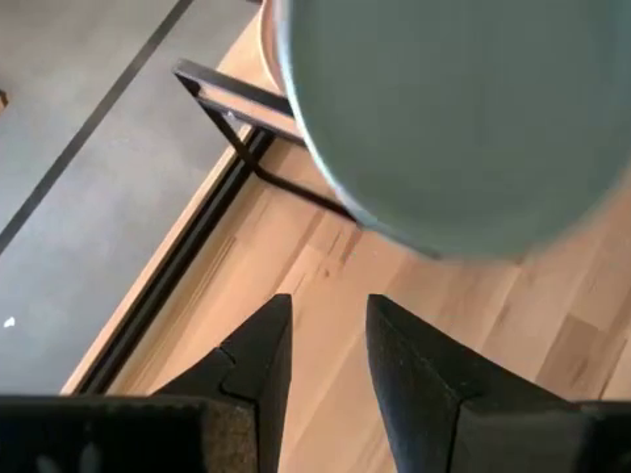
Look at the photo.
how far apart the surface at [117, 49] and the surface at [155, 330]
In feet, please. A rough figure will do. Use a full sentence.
The vector from the surface at [117, 49] to the surface at [155, 330] has a length of 6 ft.
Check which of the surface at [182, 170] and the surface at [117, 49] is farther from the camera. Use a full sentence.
Ranking the surface at [182, 170] and the surface at [117, 49] by depth, the farther comes out as the surface at [117, 49].
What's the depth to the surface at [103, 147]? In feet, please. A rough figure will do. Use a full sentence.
The surface at [103, 147] has a depth from the camera of 5 ft.
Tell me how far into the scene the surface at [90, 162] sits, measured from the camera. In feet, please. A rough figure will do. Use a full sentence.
The camera sees the surface at [90, 162] at a depth of 5 ft.
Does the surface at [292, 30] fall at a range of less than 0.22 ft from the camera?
Nope.
